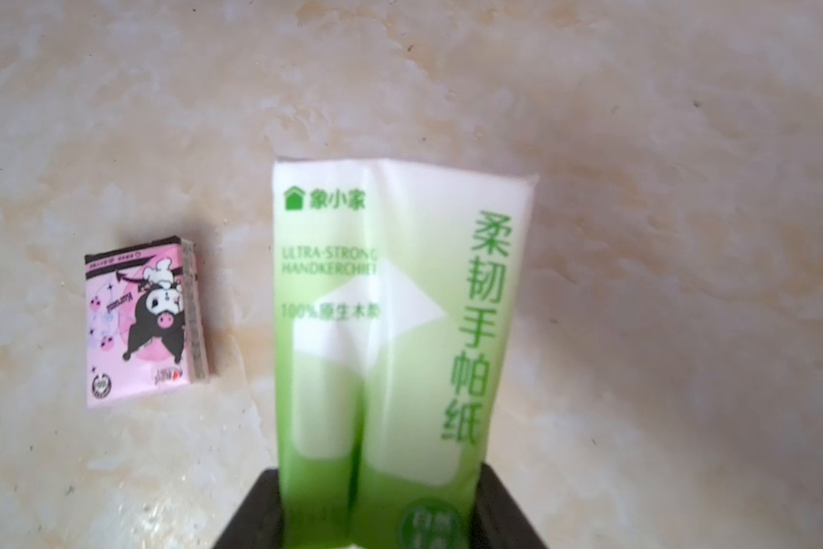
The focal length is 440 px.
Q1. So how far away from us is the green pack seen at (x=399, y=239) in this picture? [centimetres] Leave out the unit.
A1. 9.0

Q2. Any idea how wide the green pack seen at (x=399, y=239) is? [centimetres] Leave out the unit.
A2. 4.6

